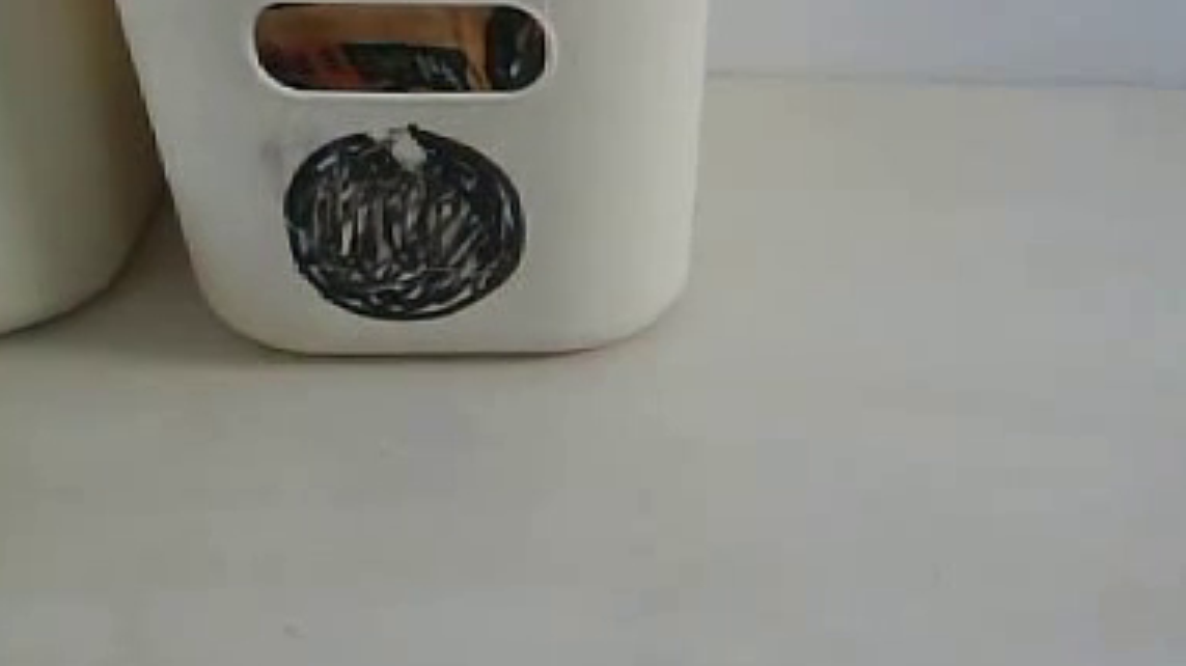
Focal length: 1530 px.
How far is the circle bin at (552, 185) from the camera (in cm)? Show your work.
Actual span ~ 15.7 cm
Opposite edges: (132, 48), (705, 48)
Span in the image = 705 - 132 = 573 px
Distance from the camera = focal length * actual span / span in the image = 1530 * 15.7 / 573 = 41.9 cm
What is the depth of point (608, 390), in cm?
47.5
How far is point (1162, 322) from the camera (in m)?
0.517
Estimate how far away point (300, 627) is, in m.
0.386
